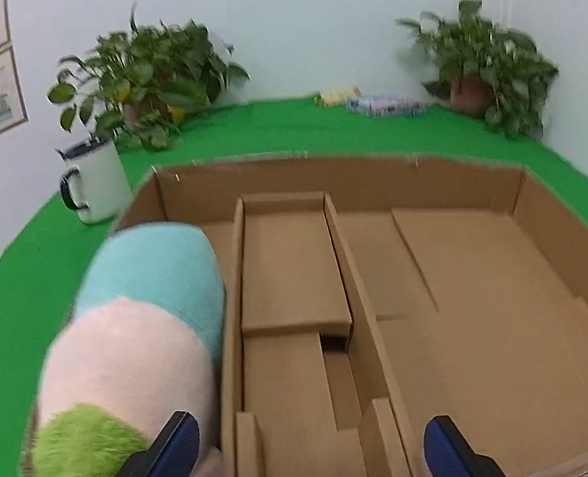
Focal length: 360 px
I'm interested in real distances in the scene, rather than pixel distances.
The estimated distance from pixel (174,263) to pixel (90,239) is 33.6 cm.
Seen from the camera, pixel (488,52) lies at a depth of 83.5 cm.
Comparing pixel (222,42) with pixel (528,249), the nearer to the camera is pixel (528,249).
The range from the camera to pixel (174,263) is 19.5 cm.
Measured from the camera, the closer of pixel (400,135) and pixel (90,239) is pixel (90,239).
The camera's distance to pixel (492,240) comes out to 38.0 cm.
Going straight from pixel (222,42) to pixel (400,135) covers 70.2 cm.
